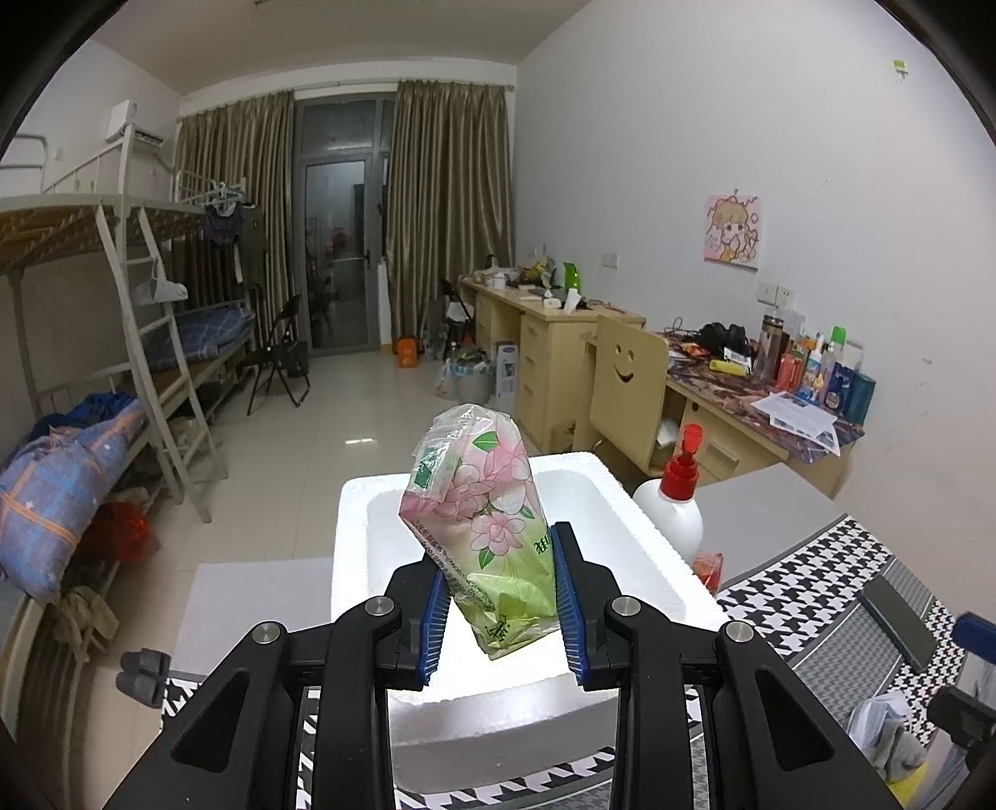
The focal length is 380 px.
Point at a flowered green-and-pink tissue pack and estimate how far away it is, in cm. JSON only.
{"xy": [472, 507], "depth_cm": 10.1}
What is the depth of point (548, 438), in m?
1.969
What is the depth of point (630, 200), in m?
1.760
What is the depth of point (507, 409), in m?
2.495
